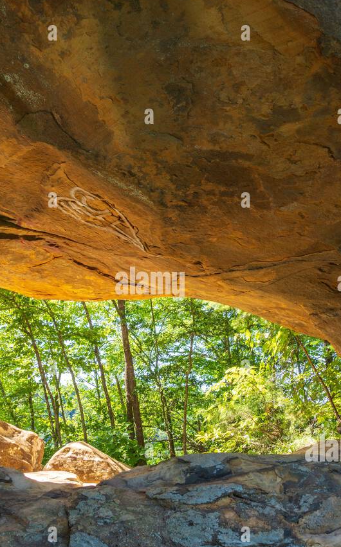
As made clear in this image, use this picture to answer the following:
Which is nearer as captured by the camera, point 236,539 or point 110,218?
point 236,539

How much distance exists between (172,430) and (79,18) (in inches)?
553

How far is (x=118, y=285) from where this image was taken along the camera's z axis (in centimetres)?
671

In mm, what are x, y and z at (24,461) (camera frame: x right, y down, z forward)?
(-1870, 2419, 7475)

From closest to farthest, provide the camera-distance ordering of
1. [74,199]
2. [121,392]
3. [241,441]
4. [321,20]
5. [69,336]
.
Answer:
1. [321,20]
2. [74,199]
3. [241,441]
4. [69,336]
5. [121,392]

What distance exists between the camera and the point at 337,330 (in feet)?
19.0

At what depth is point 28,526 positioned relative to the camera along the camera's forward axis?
401 centimetres

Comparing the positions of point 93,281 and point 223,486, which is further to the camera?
point 93,281

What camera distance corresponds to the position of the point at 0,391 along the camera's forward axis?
16559 mm

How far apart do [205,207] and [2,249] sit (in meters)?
2.23

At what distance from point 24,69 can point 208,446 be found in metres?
10.1

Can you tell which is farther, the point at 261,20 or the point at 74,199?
the point at 74,199

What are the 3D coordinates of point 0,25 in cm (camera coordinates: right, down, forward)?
(-108, -158, 389)

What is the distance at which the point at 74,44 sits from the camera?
3.88 metres

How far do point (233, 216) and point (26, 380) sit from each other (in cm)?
1230

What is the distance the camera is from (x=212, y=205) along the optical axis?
4.74 m

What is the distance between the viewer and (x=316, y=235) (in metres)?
4.83

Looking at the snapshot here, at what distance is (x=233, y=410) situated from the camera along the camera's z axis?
10.9m

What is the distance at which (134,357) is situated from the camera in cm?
1629

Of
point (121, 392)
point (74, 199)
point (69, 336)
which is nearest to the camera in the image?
point (74, 199)

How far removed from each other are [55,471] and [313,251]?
364 cm

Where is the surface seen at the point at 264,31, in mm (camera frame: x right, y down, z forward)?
(546, -1406, 3609)

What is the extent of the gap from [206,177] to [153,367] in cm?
1220
